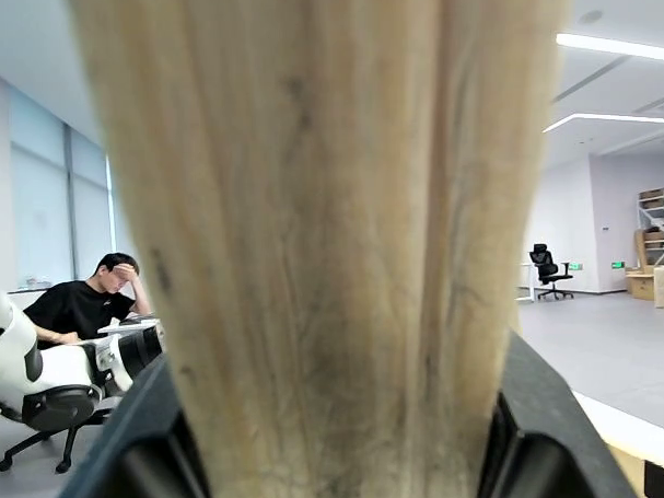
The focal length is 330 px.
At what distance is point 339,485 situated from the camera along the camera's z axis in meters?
0.06

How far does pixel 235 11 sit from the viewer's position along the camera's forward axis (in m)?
0.04

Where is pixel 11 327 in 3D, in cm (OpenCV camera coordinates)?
(-28.9, 7.1, 30.3)

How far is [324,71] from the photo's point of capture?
0.04 m

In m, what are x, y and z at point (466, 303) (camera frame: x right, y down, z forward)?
(0.021, 0.009, 0.051)

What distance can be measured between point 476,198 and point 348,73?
0.93 inches

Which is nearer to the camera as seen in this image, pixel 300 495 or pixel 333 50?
pixel 333 50

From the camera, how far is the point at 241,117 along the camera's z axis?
4.3 centimetres

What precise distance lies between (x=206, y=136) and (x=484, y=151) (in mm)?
36

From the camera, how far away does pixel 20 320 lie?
0.32 metres

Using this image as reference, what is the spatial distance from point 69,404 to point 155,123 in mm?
421

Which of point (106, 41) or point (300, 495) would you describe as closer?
point (106, 41)

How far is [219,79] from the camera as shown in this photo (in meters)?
0.04

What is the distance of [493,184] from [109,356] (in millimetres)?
447

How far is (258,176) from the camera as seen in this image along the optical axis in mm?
45

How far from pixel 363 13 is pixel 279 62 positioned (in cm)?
1.1

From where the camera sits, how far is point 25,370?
0.31 meters

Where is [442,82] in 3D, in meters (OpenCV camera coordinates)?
(0.014, -0.021, 0.042)

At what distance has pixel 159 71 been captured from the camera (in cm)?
4.2

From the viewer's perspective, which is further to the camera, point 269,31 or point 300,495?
point 300,495

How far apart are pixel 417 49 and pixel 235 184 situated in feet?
0.09
